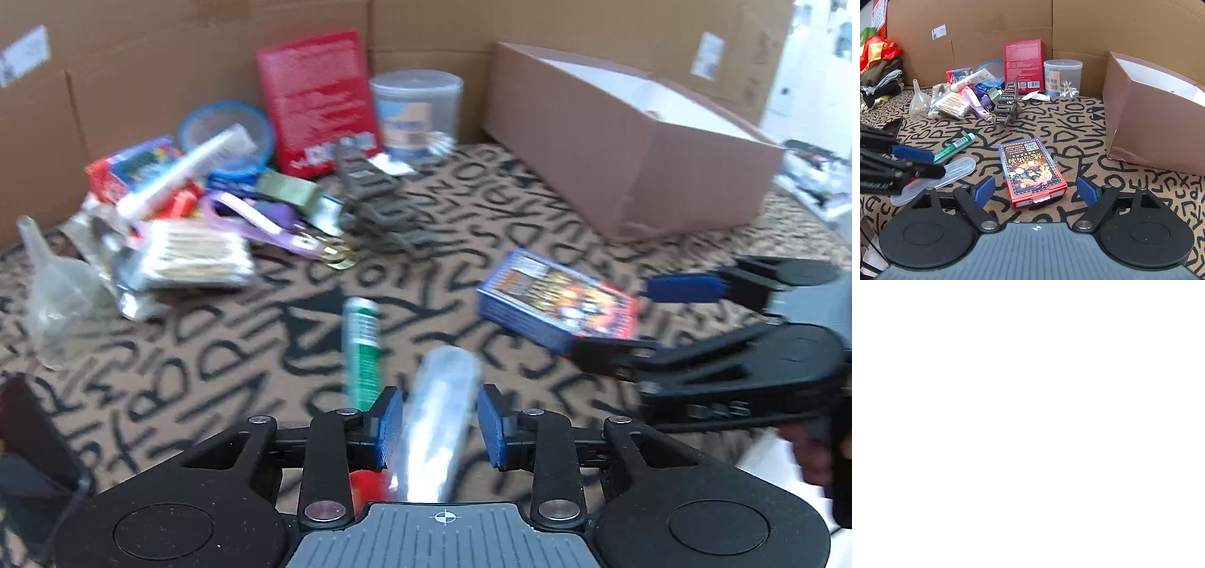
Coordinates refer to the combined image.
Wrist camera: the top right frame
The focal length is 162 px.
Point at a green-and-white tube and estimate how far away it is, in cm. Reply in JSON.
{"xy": [955, 146], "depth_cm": 21.7}
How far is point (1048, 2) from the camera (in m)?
0.299
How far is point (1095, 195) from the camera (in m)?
0.092
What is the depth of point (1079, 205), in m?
0.157
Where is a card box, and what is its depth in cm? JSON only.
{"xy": [1030, 170], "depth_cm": 17.5}
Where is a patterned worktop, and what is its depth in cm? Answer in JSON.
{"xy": [1076, 129], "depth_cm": 27.6}
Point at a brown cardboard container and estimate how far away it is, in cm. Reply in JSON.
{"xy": [1151, 120], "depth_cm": 15.7}
